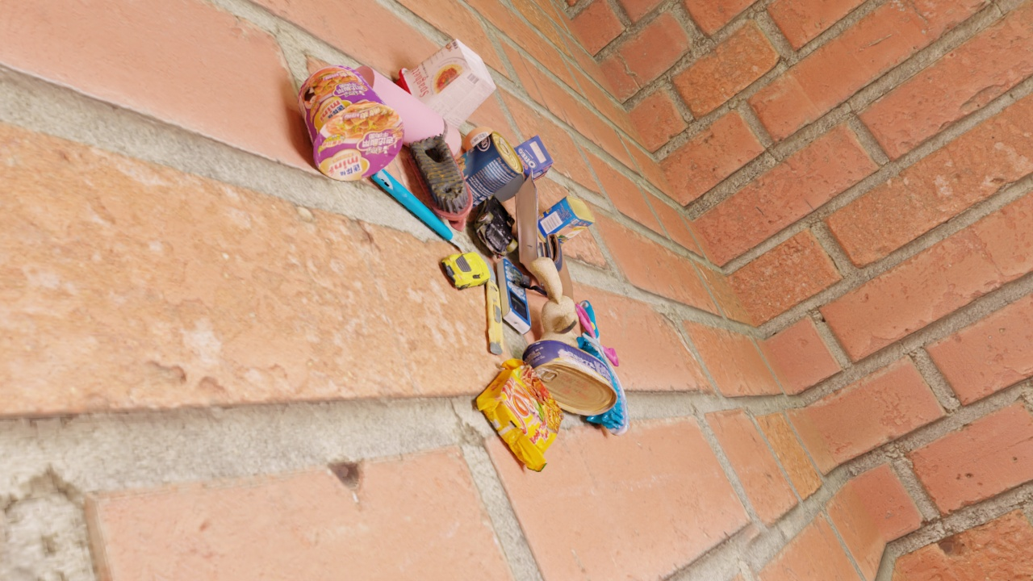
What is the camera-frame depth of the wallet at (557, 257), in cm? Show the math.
Opposite edges: (551, 235), (564, 295)
Actual span across the view ~ 10.1 cm
Apparent span = sqrt((564 - 551)**2 + (295 - 235)**2) = 61 px
Focal length ~ 740 px
Depth = focal length * actual span / apparent span = 740 * 10.1 / 61 = 122.5 cm
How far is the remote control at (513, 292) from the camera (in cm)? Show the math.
Opposite edges: (506, 258), (517, 331)
Actual span across the view ~ 10.8 cm
Apparent span = sqrt((517 - 506)**2 + (331 - 258)**2) = 74 px
Depth = focal length * actual span / apparent span = 740 * 10.8 / 74 = 108.0 cm
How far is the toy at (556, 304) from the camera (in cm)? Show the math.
Opposite edges: (547, 257), (562, 342)
Actual span across the view ~ 12.5 cm
Apparent span = sqrt((562 - 547)**2 + (342 - 257)**2) = 86 px
Depth = focal length * actual span / apparent span = 740 * 12.5 / 86 = 107.6 cm
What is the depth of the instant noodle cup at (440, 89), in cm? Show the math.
Opposite edges: (401, 69), (460, 126)
Actual span across the view ~ 13.3 cm
Apparent span = sqrt((460 - 401)**2 + (126 - 69)**2) = 82 px
Depth = focal length * actual span / apparent span = 740 * 13.3 / 82 = 120.0 cm
